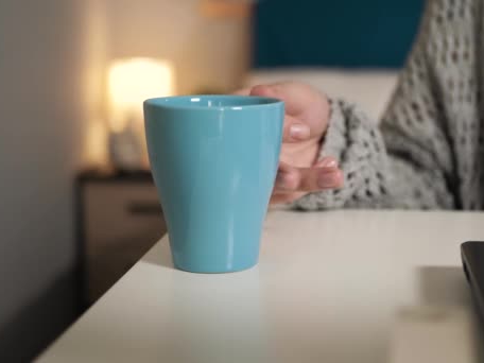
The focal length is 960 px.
Let me know whether the blue ceramic mug exceeds 1.2 inches in width. Yes or no? yes
How far do you reckon the blue ceramic mug seen at 214,174 is from the mug rim seen at 210,107? Answer in inches. about 1.6 inches
Figure out the length of the blue ceramic mug. Answer in inches. about 4.3 inches
For this image, determine the depth of the mug rim. Answer in inches. about 23.0 inches
